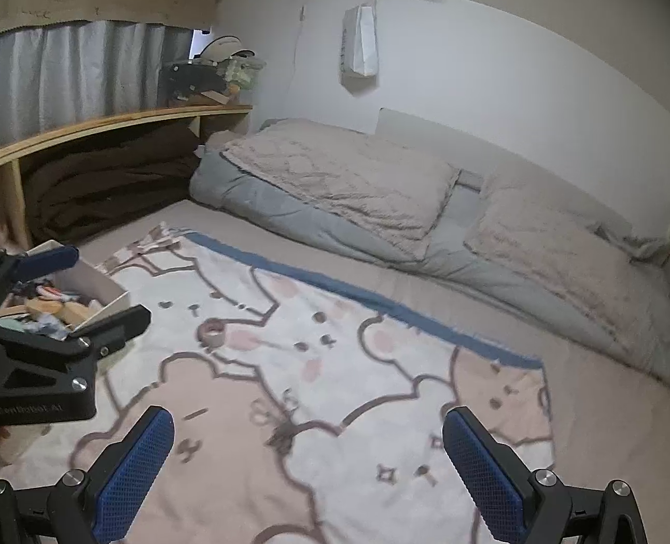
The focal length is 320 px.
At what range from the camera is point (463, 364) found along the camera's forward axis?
0.552 meters

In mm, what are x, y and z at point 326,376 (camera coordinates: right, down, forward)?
(-12, 160, 476)

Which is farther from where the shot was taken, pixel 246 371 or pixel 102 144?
pixel 102 144

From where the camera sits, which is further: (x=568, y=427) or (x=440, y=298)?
(x=440, y=298)

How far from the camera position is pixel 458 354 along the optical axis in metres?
0.565

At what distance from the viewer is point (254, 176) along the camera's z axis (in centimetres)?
91.3

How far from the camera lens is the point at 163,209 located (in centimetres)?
88.9

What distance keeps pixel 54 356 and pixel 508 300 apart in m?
0.936

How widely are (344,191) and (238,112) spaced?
691mm

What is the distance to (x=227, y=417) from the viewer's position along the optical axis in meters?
0.373

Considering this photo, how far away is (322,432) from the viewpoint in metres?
0.385

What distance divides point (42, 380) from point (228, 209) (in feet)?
3.028

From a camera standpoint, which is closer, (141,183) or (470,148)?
(141,183)

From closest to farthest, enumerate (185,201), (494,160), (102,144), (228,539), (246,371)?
(228,539) → (246,371) → (102,144) → (185,201) → (494,160)

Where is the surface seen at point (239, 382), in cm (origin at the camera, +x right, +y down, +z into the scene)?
(-13.9, 15.9, 43.1)

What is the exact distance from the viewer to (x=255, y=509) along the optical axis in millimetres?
270

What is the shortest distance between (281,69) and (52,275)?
1.162 m

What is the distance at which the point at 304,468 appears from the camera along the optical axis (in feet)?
1.090

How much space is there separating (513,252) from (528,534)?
36.15 inches

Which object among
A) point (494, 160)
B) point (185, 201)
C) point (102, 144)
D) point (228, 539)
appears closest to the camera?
point (228, 539)

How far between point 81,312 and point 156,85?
1.135 m

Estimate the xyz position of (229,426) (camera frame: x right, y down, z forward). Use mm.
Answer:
(-134, 197, 361)

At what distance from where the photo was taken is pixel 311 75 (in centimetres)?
113.7
